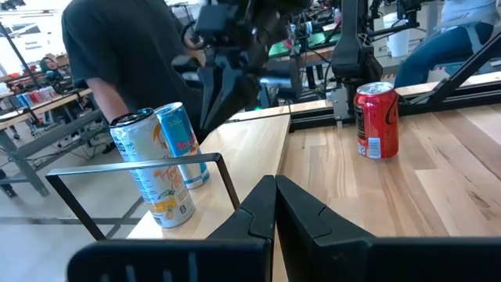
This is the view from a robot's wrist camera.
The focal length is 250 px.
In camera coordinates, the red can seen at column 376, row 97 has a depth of 38.1 centimetres.
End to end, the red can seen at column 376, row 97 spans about 12.6 centimetres.
